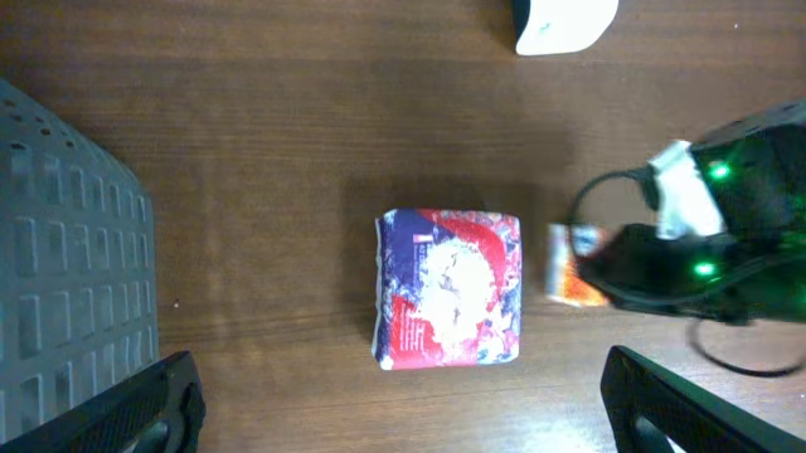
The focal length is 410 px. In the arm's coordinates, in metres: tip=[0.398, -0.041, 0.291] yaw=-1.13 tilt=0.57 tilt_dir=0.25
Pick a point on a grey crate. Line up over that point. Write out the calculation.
Grey crate: at (79, 341)
Where the gripper would land: (363, 294)
Offset right in the image ~ -0.163 m
Offset up in the image ~ -0.019 m
Image right, in the arm's axes = (cos(yaw), sin(yaw)) = (cos(-1.13), sin(-1.13)) = (0.427, -0.904)
Image up, in the arm's axes = (-sin(yaw), cos(yaw)) = (0.904, 0.427)
Move = offset right * image right + offset up * image up = -0.163 * (0.427, -0.904) + (-0.019) * (0.904, 0.427) = (-0.087, 0.139) m
Goal = tip + move = (0.398, -0.041) + (-0.087, 0.139) = (0.311, 0.098) m
Length of the move = sqrt((-0.087)**2 + 0.139**2) = 0.164 m
Already lined up (within 0.02 m)? 0.164 >= 0.02, so no
